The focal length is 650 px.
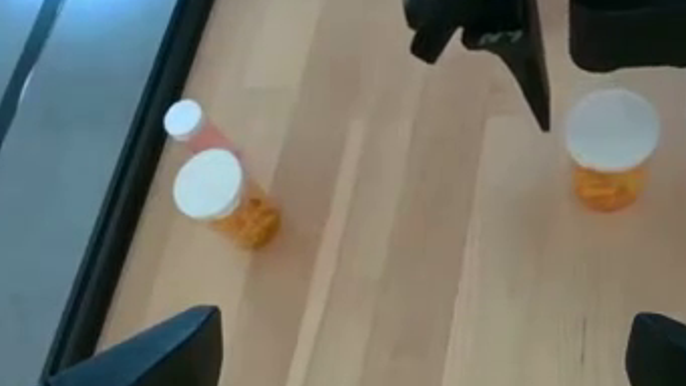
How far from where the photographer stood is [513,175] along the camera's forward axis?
40.5 cm

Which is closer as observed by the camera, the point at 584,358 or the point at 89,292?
the point at 584,358

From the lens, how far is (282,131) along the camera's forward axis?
475mm

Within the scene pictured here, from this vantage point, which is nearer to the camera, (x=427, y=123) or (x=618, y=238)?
(x=618, y=238)

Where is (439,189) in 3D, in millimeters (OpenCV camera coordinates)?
(62, -2, 417)

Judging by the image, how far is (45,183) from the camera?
172.3 centimetres

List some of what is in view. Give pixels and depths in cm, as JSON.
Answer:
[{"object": "orange bottle", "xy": [608, 157], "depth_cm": 32.2}]

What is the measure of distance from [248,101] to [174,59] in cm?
7.4

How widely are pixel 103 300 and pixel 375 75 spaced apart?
248 millimetres

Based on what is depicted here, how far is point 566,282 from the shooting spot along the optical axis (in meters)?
0.367

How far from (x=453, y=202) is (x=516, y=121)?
0.221ft

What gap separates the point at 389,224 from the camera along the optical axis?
0.418 metres

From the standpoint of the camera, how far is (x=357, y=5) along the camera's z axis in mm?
504

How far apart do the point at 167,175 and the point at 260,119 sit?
0.081 meters

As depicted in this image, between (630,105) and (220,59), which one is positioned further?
(220,59)

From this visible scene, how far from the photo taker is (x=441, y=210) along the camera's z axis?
41.1 cm

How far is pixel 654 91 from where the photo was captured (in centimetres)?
39.9

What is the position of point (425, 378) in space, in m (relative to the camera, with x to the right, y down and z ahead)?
(0.048, 0.108, 0.369)
